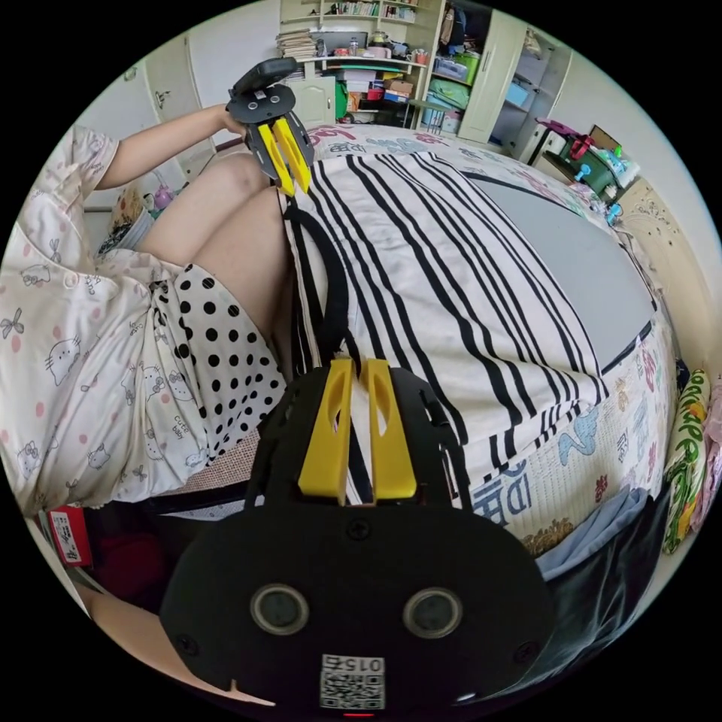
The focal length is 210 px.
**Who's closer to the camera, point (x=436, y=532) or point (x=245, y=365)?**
point (x=436, y=532)

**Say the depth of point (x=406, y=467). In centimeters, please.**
approx. 6.5 cm

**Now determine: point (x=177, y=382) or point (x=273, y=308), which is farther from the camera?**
point (x=273, y=308)

